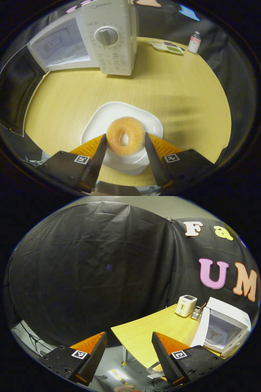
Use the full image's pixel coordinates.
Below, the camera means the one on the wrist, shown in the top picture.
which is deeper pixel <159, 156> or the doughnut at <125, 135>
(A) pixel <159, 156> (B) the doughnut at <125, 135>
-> (B) the doughnut at <125, 135>
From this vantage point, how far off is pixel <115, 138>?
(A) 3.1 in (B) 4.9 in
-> (B) 4.9 in
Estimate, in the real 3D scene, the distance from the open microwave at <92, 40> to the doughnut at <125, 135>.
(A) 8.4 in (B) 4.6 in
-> (A) 8.4 in
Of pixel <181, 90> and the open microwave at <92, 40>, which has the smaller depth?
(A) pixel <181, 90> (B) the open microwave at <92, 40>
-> (B) the open microwave at <92, 40>
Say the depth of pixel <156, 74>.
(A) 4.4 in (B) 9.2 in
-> (B) 9.2 in
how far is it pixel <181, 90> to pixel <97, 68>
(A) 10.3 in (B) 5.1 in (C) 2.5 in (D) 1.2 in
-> (A) 10.3 in
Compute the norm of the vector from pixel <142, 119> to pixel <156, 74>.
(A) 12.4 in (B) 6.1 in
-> (B) 6.1 in
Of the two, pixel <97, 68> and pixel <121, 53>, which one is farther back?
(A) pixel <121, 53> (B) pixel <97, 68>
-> (B) pixel <97, 68>
